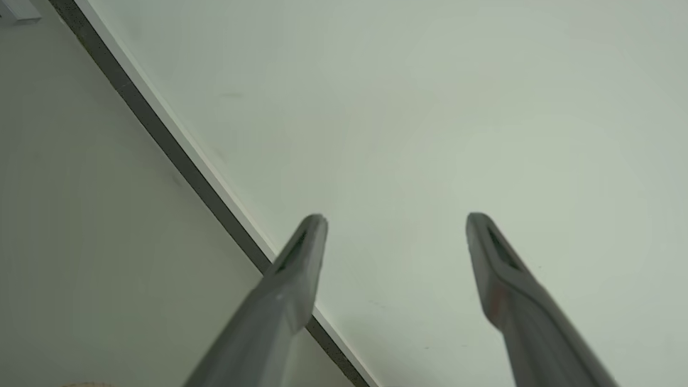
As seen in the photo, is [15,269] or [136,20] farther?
[136,20]

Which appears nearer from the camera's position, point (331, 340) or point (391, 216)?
point (391, 216)

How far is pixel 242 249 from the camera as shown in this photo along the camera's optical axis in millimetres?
815

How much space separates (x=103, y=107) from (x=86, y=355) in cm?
40.9

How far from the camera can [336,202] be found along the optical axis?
28.59 inches

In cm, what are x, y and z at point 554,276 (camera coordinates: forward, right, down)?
(72.1, 47.5, 18.8)

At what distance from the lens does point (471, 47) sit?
0.549 meters

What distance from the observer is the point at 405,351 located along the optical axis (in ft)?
2.962

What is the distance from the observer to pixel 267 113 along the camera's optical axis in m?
0.661

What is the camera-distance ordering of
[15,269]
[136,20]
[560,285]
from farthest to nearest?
[560,285]
[136,20]
[15,269]

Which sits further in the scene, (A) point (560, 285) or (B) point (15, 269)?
(A) point (560, 285)

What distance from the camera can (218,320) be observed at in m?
0.684

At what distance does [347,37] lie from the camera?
576 millimetres

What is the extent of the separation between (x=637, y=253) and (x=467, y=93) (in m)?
0.524

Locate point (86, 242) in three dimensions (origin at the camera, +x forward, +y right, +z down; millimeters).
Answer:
(537, -373, 71)

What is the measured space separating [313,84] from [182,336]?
48.7cm

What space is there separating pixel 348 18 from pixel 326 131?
19.5 centimetres

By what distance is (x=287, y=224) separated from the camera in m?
0.769

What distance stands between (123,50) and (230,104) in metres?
0.198

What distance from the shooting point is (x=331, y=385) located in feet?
2.978

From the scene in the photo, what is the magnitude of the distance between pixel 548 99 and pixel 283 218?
0.567 m

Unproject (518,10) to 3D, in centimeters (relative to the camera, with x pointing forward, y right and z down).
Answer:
(51.1, 27.4, -29.0)

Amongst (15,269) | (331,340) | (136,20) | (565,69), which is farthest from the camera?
(331,340)
